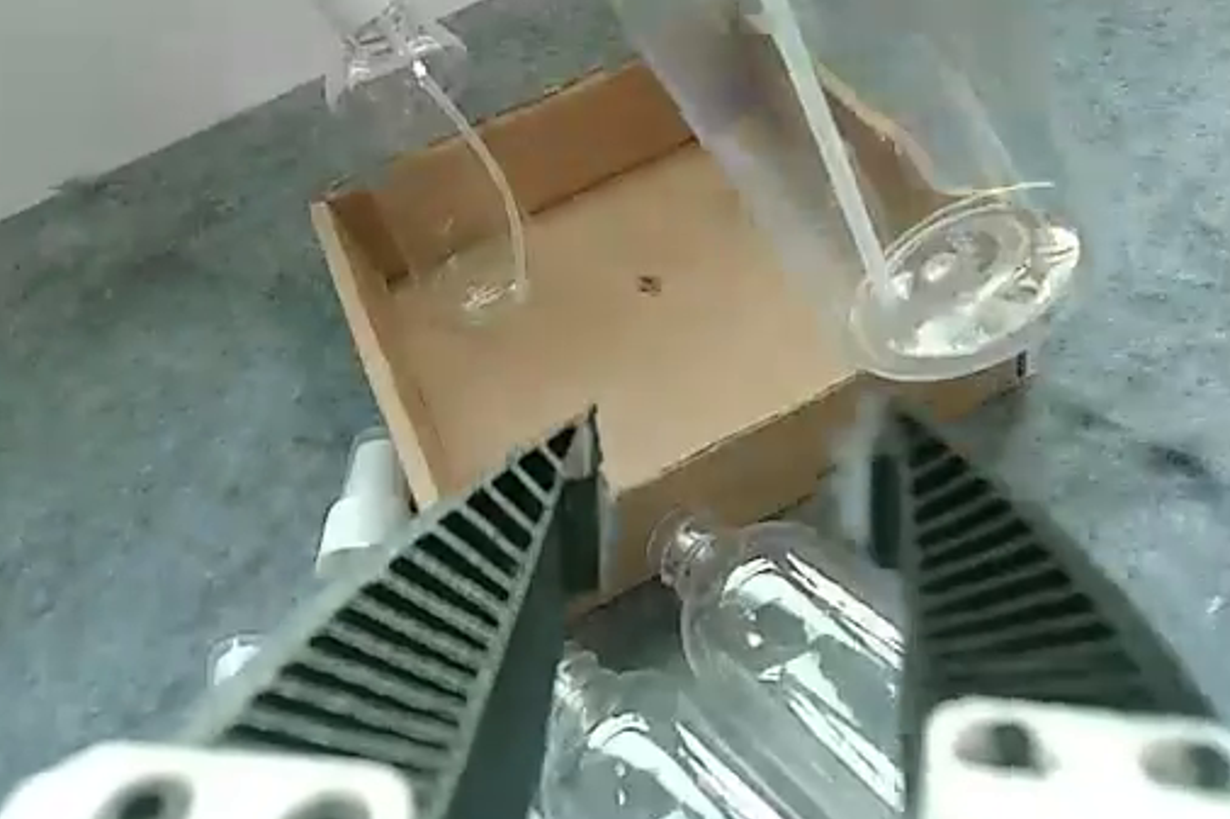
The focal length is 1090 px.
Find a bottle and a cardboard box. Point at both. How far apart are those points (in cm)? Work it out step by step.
Bottle: at (404, 61), depth ≈ 28.7 cm
Cardboard box: at (664, 317), depth ≈ 32.7 cm
Offset in the image plane ≈ 9.7 cm
Depth offset = 32.7 − 28.7 = 4.0 cm
Straight-line distance = √(offset in the image plane² + depth offset²) = √(9.7² + 4.0²) = 10.5 cm
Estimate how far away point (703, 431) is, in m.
0.29
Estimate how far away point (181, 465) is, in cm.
32.8
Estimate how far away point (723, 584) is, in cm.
23.5
